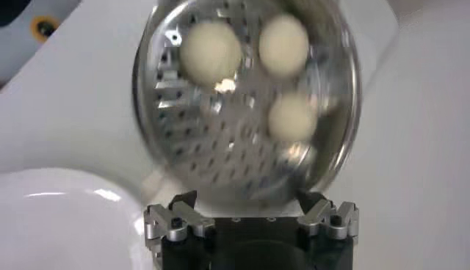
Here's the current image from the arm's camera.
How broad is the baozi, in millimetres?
Maybe 73 mm.
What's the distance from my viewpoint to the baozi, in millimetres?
It's 271 mm away.
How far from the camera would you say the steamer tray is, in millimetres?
330 mm, roughly.
